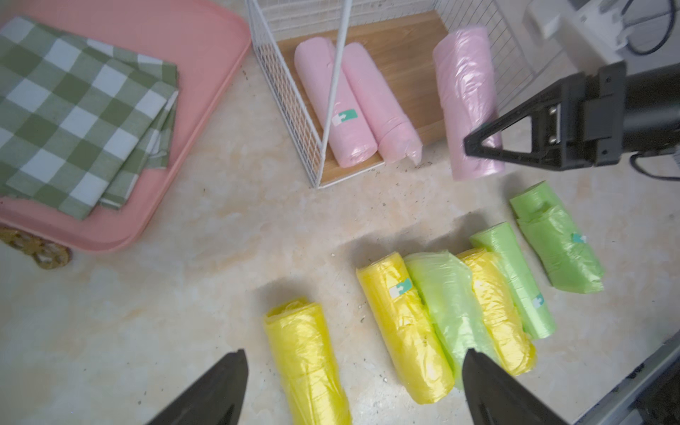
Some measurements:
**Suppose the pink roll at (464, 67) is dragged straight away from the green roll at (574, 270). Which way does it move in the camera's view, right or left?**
Left.

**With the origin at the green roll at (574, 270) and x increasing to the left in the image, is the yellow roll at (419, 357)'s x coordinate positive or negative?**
Positive.

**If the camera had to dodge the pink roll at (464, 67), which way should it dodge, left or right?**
Left.

